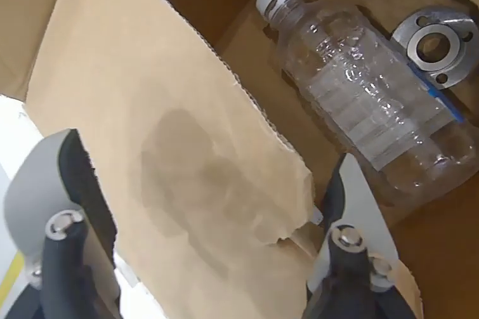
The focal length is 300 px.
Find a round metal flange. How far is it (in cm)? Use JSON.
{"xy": [452, 30], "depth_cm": 20.2}
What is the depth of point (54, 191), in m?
0.09
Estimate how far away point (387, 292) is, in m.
0.08
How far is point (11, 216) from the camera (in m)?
0.09
